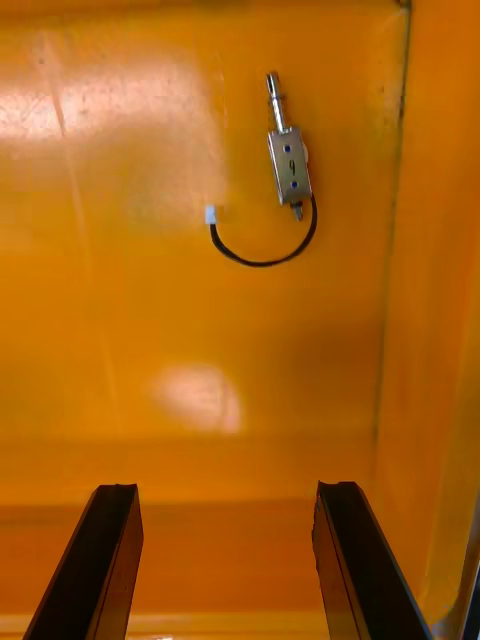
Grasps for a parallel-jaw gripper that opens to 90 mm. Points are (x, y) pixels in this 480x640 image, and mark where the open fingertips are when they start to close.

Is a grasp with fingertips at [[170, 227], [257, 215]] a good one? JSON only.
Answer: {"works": true}

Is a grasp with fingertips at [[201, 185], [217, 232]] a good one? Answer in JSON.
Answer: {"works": false, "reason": "slips"}

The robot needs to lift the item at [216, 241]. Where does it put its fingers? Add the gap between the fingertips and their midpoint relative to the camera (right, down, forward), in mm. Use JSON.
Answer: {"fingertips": [[177, 229], [250, 218]], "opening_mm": 36, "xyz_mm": [-8, -41, 189]}

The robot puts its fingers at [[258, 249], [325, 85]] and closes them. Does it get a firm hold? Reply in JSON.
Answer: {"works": true}

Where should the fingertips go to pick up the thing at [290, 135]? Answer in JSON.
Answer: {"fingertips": [[246, 160], [326, 141]]}

